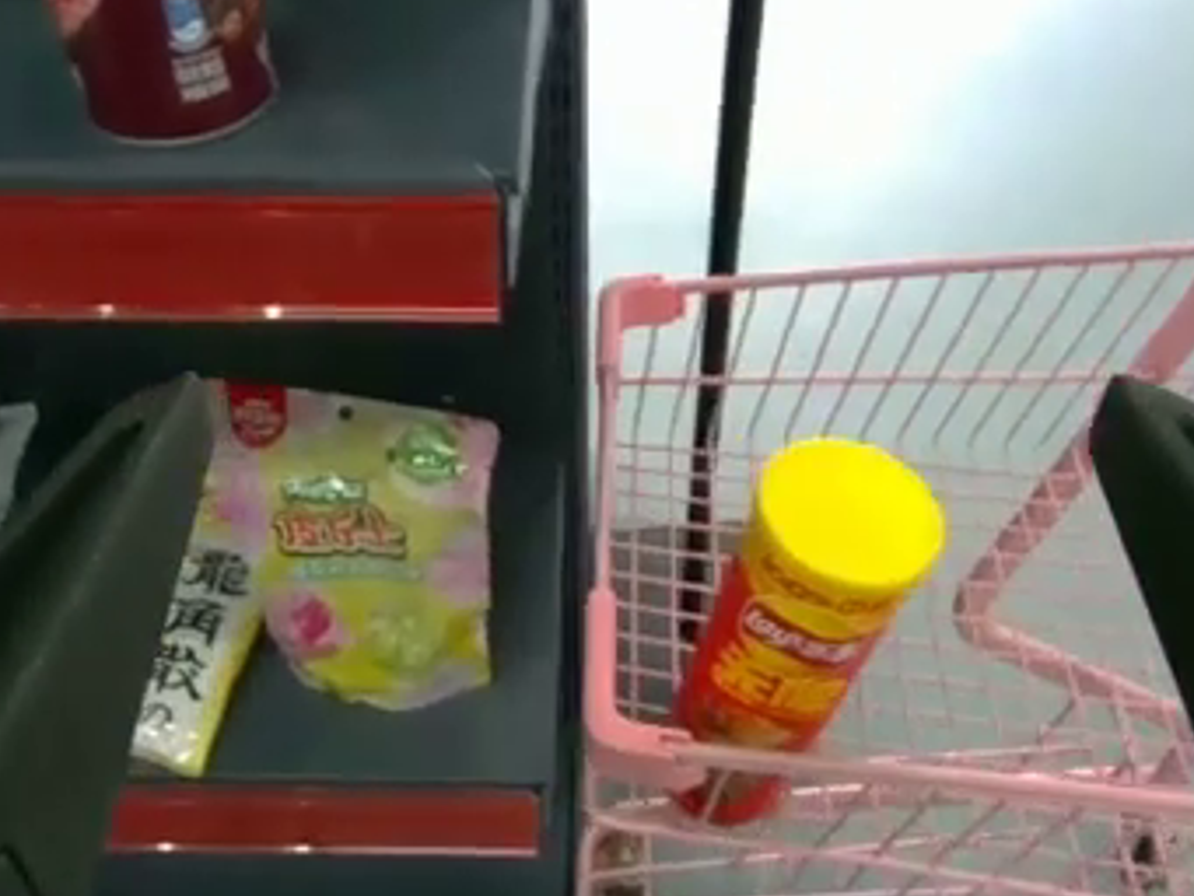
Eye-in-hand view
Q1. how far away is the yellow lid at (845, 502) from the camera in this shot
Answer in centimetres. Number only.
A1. 42.1

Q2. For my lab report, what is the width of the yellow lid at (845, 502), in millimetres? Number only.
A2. 68

